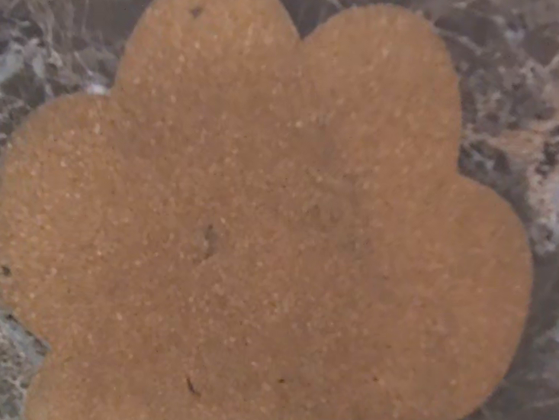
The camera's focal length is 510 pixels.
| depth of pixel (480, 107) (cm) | 12.3 |
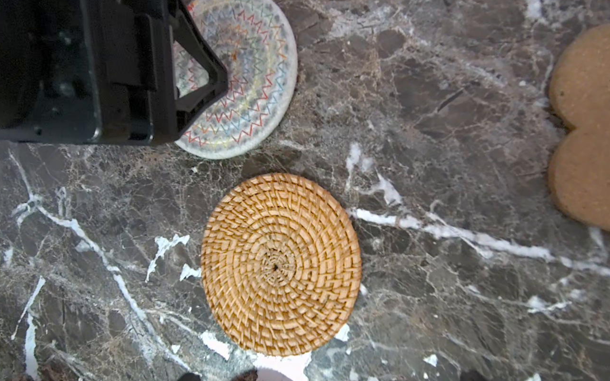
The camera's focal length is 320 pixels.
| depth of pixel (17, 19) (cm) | 11.6 |
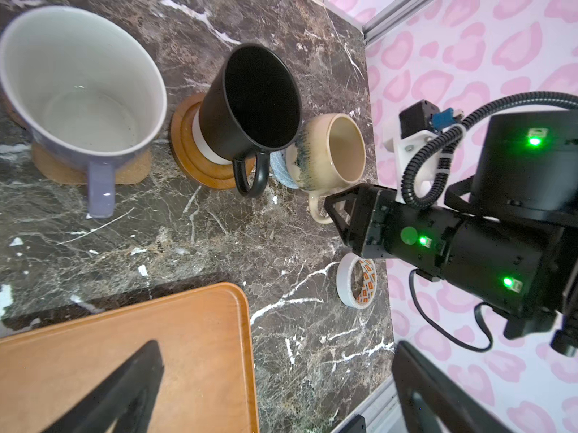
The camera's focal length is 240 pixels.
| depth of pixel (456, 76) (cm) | 49.8 |
